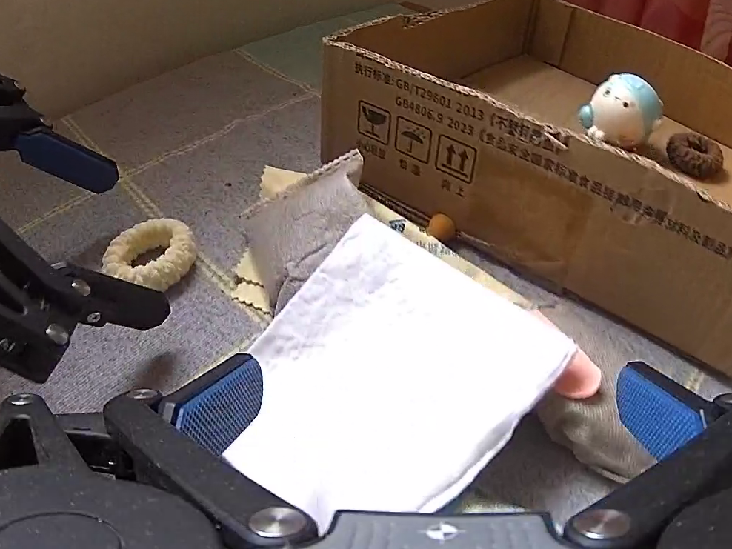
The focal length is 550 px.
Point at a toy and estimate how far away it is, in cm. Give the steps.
Location: (622, 112)
Opposite edges: (595, 90), (649, 135)
Size in pixels = sqrt((649 - 595)^2 + (135 - 90)^2) = 70 px
True size: about 4.4 cm
Depth = focal length * true size / size in pixels = 550 * 4.4 / 70 = 34.6 cm
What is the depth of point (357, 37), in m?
0.275
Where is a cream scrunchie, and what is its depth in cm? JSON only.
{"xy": [161, 273], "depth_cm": 21.5}
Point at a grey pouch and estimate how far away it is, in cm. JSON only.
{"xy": [293, 230], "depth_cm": 22.4}
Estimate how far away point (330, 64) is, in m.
0.263
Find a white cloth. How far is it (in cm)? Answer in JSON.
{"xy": [400, 373], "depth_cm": 17.9}
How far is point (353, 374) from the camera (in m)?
0.183
